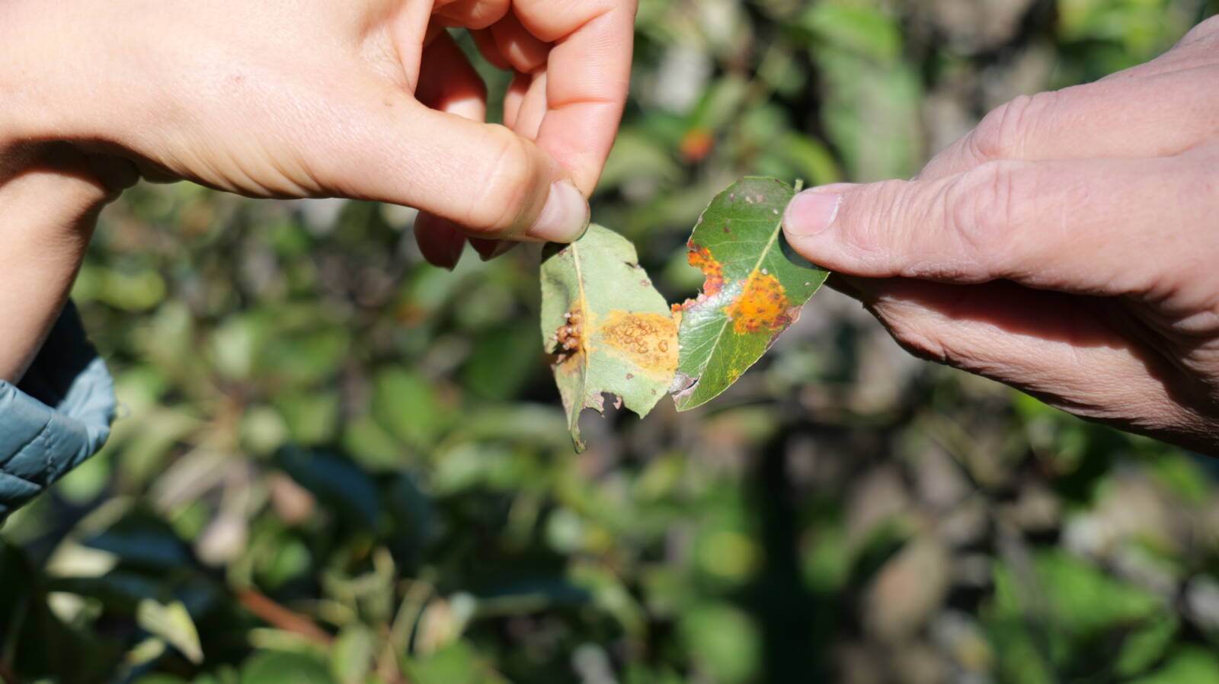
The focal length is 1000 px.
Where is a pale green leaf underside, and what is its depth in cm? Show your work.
Position in the image: (605, 326)
Endpoints: (585, 233), (634, 411)
Apparent span = √((634 - 585)² + (411 - 233)²) = 185 px
True span ≈ 3.5 cm
Depth = focal length · true span / apparent span = 1000 · 3.5 / 185 = 18.9 cm
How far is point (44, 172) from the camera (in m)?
0.179
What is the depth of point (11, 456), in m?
0.177
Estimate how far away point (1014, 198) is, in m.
0.165
